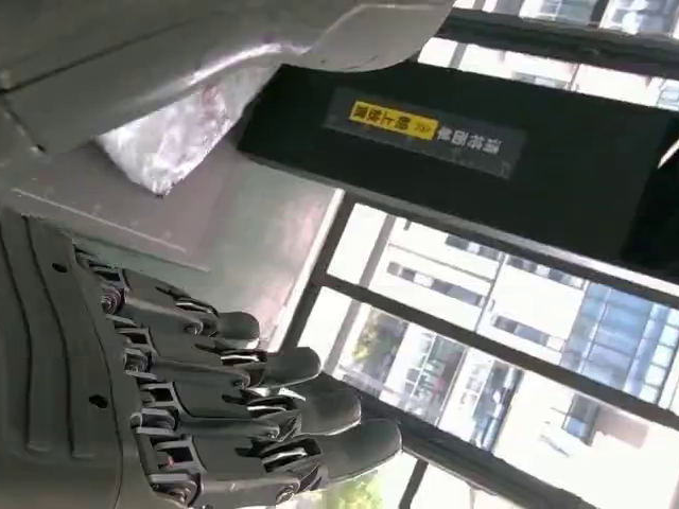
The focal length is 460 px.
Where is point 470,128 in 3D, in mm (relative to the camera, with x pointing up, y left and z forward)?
(114, -118, 428)

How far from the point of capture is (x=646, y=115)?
38.8 centimetres

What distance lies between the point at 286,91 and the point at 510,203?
0.255 m

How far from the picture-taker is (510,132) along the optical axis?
417 millimetres

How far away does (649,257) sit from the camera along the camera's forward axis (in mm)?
373

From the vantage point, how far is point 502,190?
0.413 metres

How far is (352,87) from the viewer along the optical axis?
46.9 centimetres

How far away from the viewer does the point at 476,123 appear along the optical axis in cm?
42.7

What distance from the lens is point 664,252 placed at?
0.371 m

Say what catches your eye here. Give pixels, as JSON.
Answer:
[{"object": "parcel", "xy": [181, 127]}]

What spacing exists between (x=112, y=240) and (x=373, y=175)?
0.248 meters

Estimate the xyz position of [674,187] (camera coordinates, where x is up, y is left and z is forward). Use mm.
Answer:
(52, -258, 375)

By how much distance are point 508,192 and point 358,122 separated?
0.158 meters

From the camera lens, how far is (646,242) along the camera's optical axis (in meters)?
0.375

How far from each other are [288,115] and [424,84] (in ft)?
0.468
